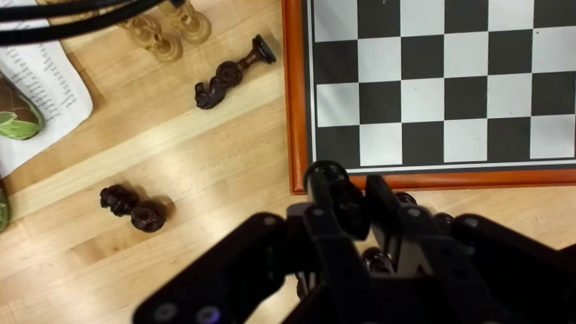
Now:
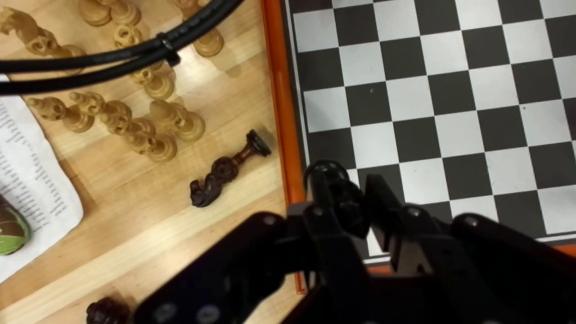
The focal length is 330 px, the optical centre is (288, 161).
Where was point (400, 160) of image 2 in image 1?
[402, 77]
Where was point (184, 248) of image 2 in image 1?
[187, 147]
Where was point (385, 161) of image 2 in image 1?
[387, 77]
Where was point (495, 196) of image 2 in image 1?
[488, 119]
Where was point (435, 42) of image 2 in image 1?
out of view
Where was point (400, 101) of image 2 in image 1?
[411, 16]
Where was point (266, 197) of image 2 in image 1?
[268, 105]
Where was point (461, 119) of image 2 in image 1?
[471, 39]
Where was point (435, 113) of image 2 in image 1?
[446, 31]
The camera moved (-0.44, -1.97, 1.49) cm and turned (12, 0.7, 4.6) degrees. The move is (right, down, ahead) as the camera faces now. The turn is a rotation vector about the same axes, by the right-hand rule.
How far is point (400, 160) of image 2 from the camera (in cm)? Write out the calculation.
Same point in image 1: (402, 77)
Lens distortion: small
Corrected for the turn = (402, 77) rotated by (-12, -0.7, -4.6) degrees = (390, 140)
Parallax in y = 140 − 160 = -20 px
Pixels from centre = 140 − 161 = -21 px
Depth = (focal length × move down − pixels from centre × move ahead) ÷ parallax = (330 × (-1.97) − (-21) × 1.49) ÷ (-20) = (-650.1 − (-31.29)) ÷ (-20) = -618.81 ÷ (-20) = 30.9 cm
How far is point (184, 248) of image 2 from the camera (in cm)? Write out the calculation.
Same point in image 1: (187, 147)
Lens distortion: small
Corrected for the turn = (187, 147) rotated by (-12, -0.7, -4.6) degrees = (183, 225)
Parallax in y = 225 − 248 = -23 px
Pixels from centre = 225 − 161 = 64 px
Depth = (focal length × move down − pixels from centre × move ahead) ÷ parallax = (330 × (-1.97) − 64 × 1.49) ÷ (-23) = (-650.1 − 95.36) ÷ (-23) = -745.46 ÷ (-23) = 32.4 cm
